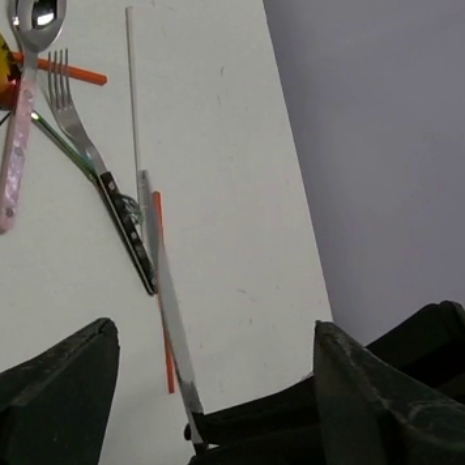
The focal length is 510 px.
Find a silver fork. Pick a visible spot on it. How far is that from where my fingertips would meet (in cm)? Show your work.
Where the fingertips would meet: at (213, 330), depth ≈ 14.9 cm
Silver fork: at (60, 101), depth ≈ 40.8 cm
Forward = object depth - fingertip depth = 40.8 - 14.9 = 25.9 cm
Right of the fingertips ≈ -13.2 cm
Down from the fingertips ≈ -15.4 cm
Total distance = sqrt(forward^2 + right^2 + down^2) = sqrt(25.9^2 + (-13.2)^2 + (-15.4)^2) = 32.9 cm
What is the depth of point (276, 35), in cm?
81.7
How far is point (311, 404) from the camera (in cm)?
21.5
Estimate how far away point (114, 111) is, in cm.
45.9
